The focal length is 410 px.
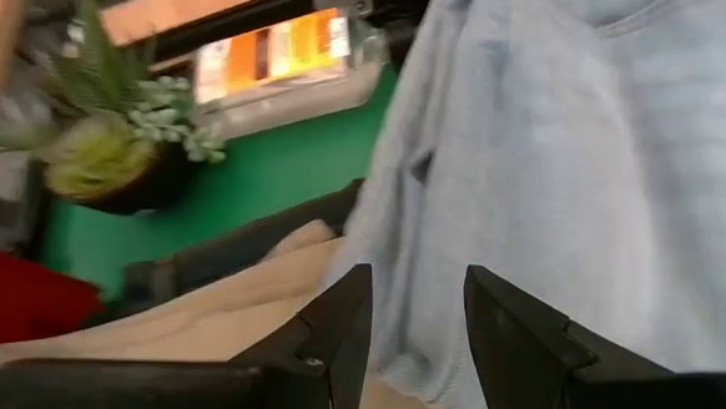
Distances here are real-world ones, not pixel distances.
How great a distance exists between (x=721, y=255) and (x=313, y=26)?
0.945 feet

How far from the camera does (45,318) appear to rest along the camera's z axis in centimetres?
23.3

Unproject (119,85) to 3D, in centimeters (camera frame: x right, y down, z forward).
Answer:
(-17.1, -8.3, 28.6)

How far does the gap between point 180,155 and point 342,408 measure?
28.0cm

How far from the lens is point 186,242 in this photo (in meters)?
0.320

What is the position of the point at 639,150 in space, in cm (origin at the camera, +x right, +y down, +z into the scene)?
(13.7, -2.7, 19.8)

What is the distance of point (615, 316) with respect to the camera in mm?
164

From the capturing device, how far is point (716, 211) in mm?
172

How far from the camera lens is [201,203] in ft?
1.088

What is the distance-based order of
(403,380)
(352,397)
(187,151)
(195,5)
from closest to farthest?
(352,397), (403,380), (187,151), (195,5)

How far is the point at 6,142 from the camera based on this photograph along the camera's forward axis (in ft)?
0.908

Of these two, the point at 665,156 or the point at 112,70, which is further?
the point at 112,70

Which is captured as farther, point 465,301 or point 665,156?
point 665,156

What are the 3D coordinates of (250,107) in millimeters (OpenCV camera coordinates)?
(-88, -75, 318)

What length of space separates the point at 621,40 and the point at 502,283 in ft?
0.702

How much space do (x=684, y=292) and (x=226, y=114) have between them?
308mm

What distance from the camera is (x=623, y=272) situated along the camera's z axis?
172 millimetres

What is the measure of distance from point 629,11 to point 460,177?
16.0 cm

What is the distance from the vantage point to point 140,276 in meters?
0.243

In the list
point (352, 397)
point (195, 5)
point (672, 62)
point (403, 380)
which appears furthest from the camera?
point (195, 5)

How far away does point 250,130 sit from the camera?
1.096ft

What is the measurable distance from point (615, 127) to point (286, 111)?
0.225 m

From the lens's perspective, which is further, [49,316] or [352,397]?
[49,316]
